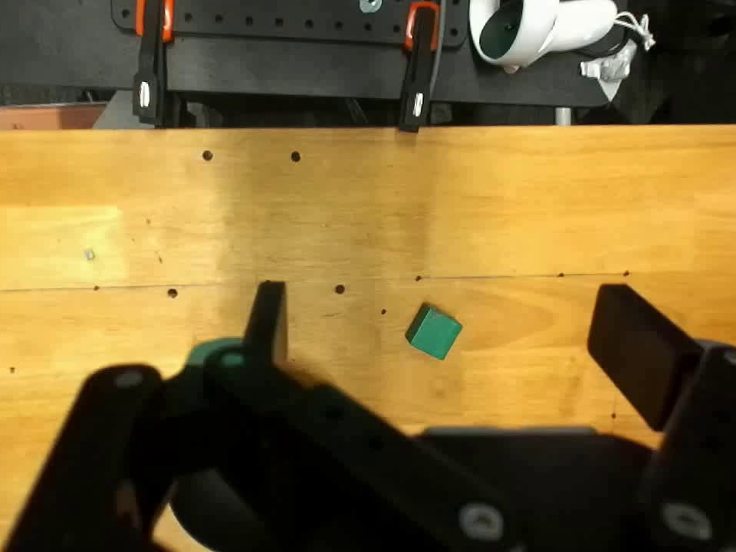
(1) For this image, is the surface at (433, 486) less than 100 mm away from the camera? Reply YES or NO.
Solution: YES
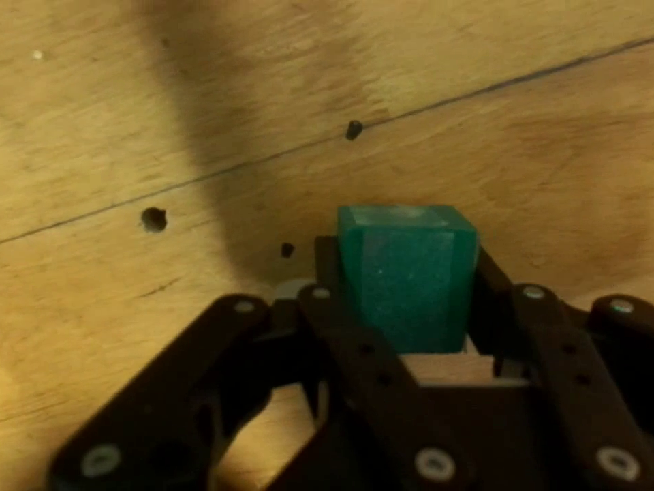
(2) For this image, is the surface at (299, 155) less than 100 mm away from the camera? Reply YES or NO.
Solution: NO
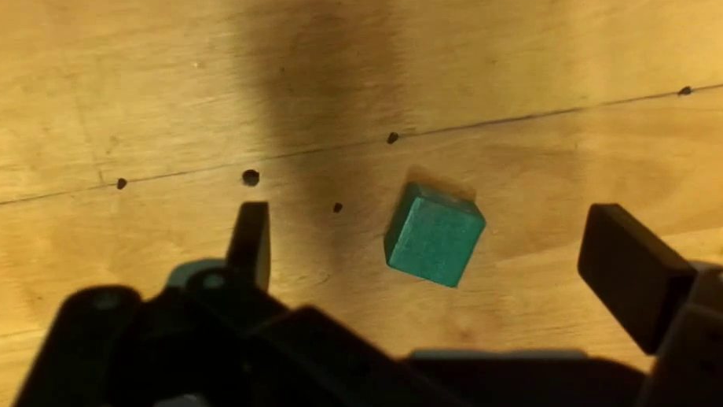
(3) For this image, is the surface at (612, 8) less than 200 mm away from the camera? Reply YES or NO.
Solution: NO
